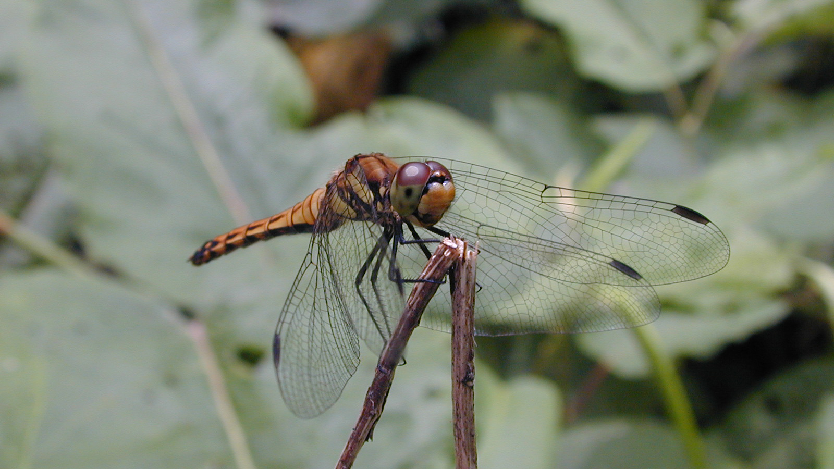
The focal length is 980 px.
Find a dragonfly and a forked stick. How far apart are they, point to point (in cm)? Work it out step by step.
Dragonfly: pixel (515, 262), depth: about 9.4 cm
Forked stick: pixel (398, 346), depth: about 7.6 cm
Difference across the image: about 1.2 cm
Depth difference = 9.4 - 7.6 = 1.8 cm
Distance = sqrt(difference across the image^2 + depth difference^2) = sqrt(1.2^2 + 1.8^2) = 2.2 cm
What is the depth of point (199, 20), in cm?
13.6
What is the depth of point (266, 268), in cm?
12.3
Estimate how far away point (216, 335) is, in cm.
11.8
